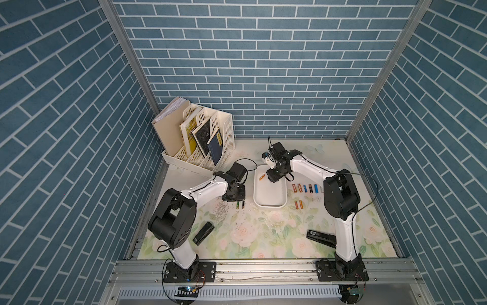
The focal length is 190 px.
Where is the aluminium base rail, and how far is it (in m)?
(134, 273), 0.763 m
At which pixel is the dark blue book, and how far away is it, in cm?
(215, 146), 99.6 cm
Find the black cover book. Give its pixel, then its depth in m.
(201, 134), 0.993 m
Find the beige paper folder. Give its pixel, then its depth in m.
(166, 124), 0.904 m
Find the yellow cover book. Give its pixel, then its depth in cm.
(186, 127), 91.6 cm
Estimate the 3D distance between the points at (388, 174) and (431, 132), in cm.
28.6
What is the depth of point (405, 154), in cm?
81.3
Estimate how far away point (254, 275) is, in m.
0.746
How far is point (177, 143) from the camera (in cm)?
101.3
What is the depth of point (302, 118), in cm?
115.2
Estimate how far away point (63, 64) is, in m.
0.554
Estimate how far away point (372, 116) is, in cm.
104.3
